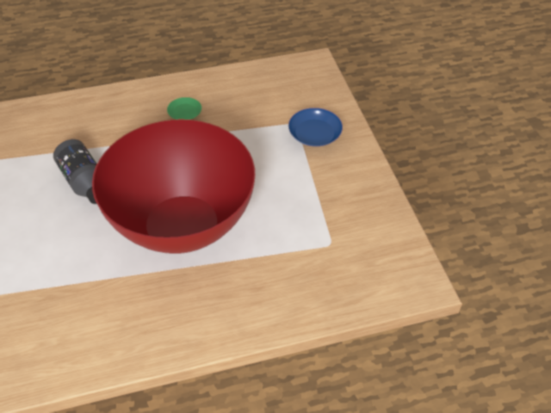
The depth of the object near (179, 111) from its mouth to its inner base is 0.3 inches.
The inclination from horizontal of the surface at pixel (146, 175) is 55 degrees.
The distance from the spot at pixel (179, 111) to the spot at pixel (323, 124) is 10.5 inches.
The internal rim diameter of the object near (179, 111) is 2.4 inches.
